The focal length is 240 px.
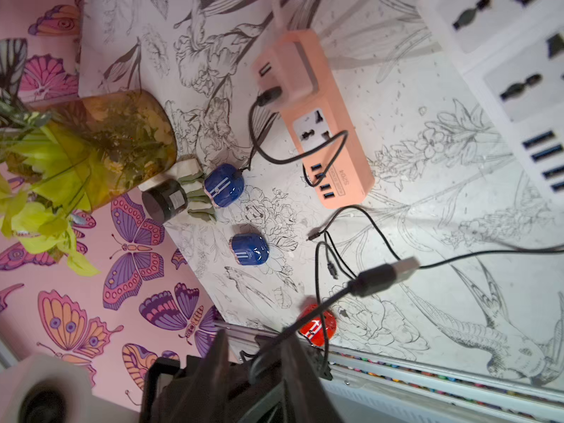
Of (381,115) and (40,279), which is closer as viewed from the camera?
(381,115)

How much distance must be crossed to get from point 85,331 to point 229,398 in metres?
0.65

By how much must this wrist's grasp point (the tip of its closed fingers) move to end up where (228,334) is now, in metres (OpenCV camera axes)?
(-0.157, 0.306, 0.632)

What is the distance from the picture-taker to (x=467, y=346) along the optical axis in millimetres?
298

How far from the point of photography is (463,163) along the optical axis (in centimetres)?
21.5

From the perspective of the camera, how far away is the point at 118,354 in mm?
573

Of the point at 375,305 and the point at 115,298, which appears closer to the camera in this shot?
the point at 375,305

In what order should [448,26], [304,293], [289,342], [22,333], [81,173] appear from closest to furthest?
[289,342] < [448,26] < [81,173] < [304,293] < [22,333]

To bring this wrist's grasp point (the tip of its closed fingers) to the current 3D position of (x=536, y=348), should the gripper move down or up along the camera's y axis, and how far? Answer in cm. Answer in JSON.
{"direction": "down", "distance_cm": 7.1}

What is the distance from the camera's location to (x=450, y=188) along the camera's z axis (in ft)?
0.75

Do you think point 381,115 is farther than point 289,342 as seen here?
Yes

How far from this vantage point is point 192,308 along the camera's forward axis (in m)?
0.73

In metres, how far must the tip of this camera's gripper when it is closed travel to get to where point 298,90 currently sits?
0.16

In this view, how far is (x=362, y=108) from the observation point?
23.2 cm

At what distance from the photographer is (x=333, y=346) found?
0.44 meters

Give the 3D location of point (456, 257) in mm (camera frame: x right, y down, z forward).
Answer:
(167, 42, 254)

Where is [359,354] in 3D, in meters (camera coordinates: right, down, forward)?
(0.124, 0.219, 0.414)

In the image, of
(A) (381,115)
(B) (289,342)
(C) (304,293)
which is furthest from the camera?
(C) (304,293)

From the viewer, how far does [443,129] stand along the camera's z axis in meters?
0.21

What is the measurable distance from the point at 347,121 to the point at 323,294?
257mm

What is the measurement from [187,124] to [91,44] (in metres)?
0.28

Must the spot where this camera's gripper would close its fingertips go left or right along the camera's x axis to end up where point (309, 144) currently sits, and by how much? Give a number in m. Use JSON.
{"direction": "right", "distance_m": 0.037}

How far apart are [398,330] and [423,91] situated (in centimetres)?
27.8

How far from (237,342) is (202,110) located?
632 millimetres

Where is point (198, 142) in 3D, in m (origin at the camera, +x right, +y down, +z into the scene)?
(-0.141, -0.108, 0.381)

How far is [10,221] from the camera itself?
24.7cm

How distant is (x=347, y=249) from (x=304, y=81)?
20.4 cm
